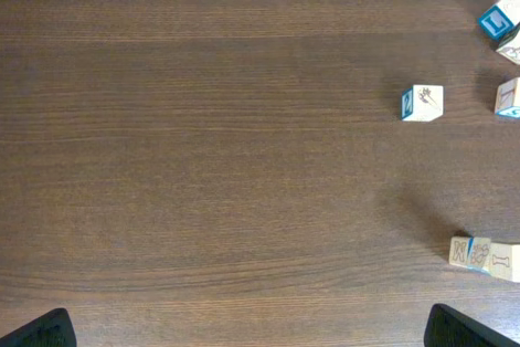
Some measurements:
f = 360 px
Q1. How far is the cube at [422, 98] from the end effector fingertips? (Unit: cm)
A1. 34.4 centimeters

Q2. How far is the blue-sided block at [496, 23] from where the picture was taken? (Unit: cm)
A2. 38.1 centimeters

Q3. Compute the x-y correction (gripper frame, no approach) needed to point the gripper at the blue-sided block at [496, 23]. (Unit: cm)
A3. Right 26.2 centimeters, up 7.5 centimeters

